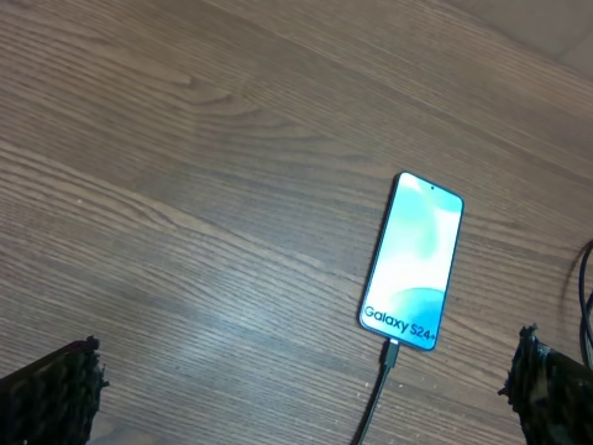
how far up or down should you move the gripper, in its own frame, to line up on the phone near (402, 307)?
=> It's 15 centimetres down.
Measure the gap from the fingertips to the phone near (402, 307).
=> My estimate: 28 centimetres.
